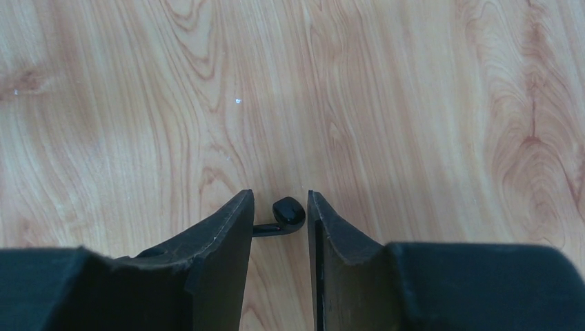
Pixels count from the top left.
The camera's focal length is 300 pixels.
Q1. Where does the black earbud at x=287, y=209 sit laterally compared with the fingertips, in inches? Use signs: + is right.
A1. +0.2

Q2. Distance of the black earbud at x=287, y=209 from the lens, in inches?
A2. 6.1

